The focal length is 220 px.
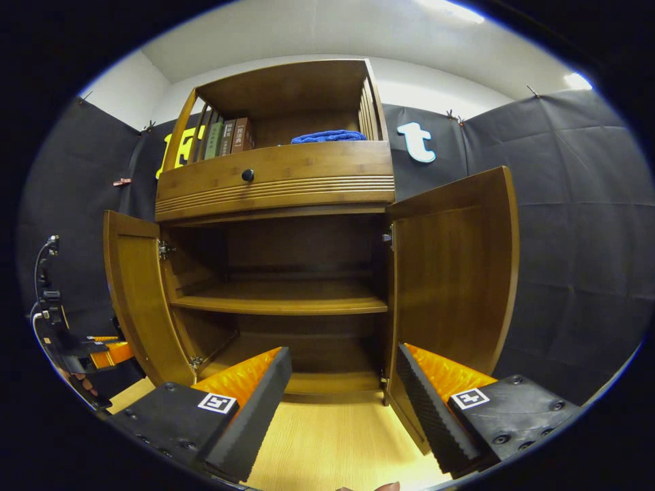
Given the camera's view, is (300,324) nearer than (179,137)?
No

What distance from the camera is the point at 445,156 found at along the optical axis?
3.143 feet

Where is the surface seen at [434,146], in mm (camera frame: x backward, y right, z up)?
(-959, 559, 603)

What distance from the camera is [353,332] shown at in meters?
0.84

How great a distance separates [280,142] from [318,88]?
295 millimetres

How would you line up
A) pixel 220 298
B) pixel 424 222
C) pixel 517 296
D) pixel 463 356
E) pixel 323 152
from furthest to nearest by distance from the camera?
1. pixel 517 296
2. pixel 220 298
3. pixel 323 152
4. pixel 424 222
5. pixel 463 356

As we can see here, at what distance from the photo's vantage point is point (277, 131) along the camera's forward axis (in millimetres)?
777

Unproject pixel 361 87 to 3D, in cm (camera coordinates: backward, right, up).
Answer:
(-59.4, 11.1, 65.3)

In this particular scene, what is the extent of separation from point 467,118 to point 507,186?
1.39 meters

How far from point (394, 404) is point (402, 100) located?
1.57 metres

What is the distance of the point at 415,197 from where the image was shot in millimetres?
285

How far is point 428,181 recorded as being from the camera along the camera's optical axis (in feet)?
3.10

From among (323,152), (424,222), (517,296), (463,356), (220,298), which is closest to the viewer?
(463,356)

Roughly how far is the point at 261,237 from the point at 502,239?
2.582ft

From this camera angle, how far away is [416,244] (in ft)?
1.00

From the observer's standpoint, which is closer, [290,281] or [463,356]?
[463,356]

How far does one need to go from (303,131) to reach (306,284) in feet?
2.23

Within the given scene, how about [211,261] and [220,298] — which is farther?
[211,261]

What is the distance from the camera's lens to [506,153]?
69.4 centimetres

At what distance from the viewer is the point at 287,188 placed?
39.5cm

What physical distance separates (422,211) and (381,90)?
1.26 metres

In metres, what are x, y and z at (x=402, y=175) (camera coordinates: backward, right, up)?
(-0.937, 0.346, 0.375)

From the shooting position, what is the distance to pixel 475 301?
0.552 feet
